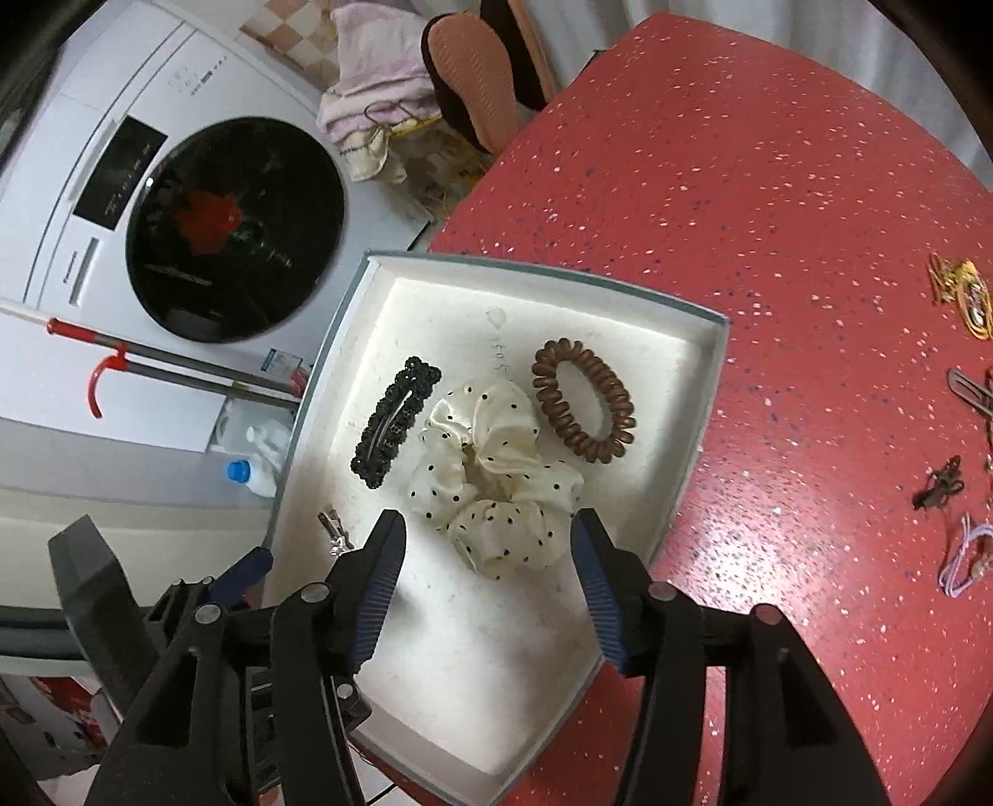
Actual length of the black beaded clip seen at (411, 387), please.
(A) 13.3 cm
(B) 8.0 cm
B
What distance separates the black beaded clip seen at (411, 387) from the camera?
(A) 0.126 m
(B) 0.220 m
B
